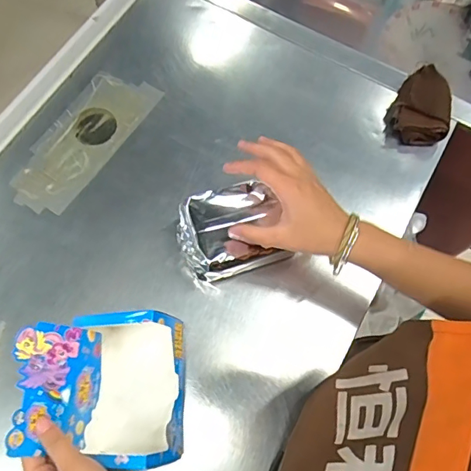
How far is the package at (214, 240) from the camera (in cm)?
52.1
